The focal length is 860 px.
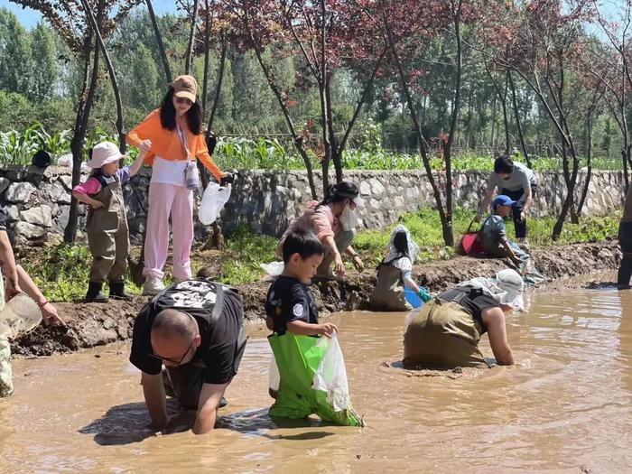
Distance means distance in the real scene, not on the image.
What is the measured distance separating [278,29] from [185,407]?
27.7 feet

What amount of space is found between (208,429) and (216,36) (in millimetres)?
9779

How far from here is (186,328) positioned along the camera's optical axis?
432cm

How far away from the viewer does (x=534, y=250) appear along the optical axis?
13578 millimetres

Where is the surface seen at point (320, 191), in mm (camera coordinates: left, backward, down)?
(-87, -15047, -787)

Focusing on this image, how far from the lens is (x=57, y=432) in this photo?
4.66 m

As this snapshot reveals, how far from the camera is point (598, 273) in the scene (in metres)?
14.1

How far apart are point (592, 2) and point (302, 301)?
48.6 feet

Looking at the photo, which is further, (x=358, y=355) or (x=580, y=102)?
(x=580, y=102)

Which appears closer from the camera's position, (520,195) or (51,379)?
(51,379)

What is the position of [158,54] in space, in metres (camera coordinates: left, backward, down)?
(10.63, -58.25, -12.31)

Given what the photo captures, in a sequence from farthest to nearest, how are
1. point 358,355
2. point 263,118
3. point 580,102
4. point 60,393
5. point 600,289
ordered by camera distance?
point 263,118, point 580,102, point 600,289, point 358,355, point 60,393

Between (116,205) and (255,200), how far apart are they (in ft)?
20.3

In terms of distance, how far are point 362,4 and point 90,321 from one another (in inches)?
303

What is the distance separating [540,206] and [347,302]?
43.5 ft

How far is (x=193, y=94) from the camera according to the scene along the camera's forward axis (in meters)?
7.83

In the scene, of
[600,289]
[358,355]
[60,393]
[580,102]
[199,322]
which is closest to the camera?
[199,322]

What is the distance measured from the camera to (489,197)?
11.8 metres

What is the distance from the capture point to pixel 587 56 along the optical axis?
20.4 metres

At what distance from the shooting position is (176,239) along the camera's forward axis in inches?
313

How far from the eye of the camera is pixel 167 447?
4.37m

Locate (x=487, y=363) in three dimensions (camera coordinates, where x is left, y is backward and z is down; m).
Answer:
(-1.29, -6.45, 0.94)

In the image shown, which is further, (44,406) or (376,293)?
(376,293)
